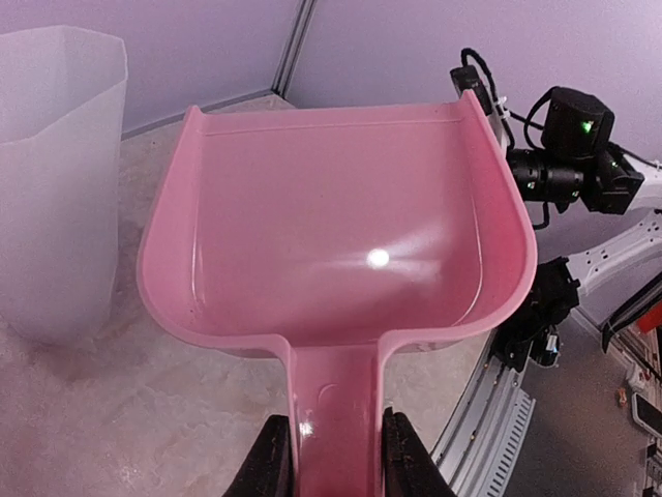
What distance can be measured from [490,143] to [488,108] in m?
0.20

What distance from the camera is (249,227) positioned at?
15.4cm

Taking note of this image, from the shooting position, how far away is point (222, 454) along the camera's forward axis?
1.078 feet

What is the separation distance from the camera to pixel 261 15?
67.3cm

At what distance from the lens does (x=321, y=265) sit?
146 millimetres

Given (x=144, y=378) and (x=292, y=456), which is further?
(x=144, y=378)

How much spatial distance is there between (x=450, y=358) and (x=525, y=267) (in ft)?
1.46

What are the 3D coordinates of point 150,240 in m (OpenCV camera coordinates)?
(-0.065, -0.003, 0.121)

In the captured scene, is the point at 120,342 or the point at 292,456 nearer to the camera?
the point at 292,456

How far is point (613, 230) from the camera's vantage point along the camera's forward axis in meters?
0.58

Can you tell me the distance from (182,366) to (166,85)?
53.0 cm

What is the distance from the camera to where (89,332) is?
35.2 cm

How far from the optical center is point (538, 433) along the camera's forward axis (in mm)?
457

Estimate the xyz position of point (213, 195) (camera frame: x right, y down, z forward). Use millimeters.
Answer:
(-54, -25, 160)

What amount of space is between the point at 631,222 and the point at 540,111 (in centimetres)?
28.4

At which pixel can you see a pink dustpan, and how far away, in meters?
(331,228), 0.151 meters

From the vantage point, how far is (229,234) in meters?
0.15

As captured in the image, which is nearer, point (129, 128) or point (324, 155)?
point (324, 155)
